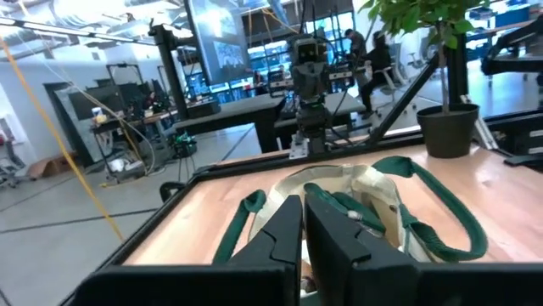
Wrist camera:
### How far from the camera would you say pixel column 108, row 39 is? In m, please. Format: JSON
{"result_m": 4.86}

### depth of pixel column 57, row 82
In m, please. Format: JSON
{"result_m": 4.88}

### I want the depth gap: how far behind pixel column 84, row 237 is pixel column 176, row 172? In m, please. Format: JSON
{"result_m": 1.50}

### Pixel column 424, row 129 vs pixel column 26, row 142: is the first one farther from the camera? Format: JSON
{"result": false}

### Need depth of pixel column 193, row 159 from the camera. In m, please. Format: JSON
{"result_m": 3.85}

